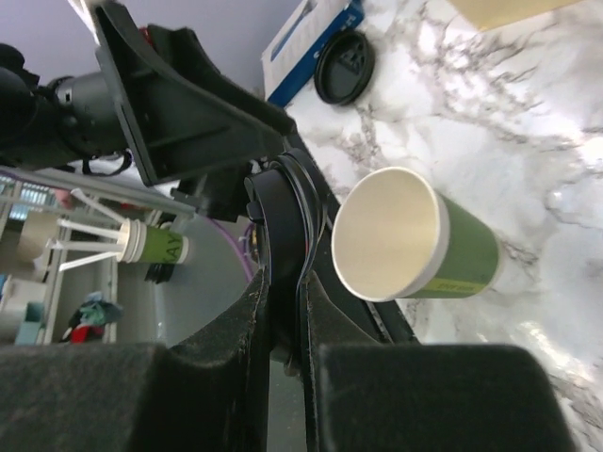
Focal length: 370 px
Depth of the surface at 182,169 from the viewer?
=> roughly 0.227m
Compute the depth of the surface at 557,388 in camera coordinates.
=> roughly 0.236m
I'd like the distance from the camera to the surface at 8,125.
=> roughly 0.222m
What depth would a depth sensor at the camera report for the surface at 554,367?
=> roughly 0.240m
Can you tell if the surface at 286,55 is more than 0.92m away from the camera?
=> no
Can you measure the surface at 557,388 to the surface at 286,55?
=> roughly 0.530m
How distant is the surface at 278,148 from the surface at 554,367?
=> roughly 0.228m
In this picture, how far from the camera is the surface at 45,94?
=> roughly 0.249m
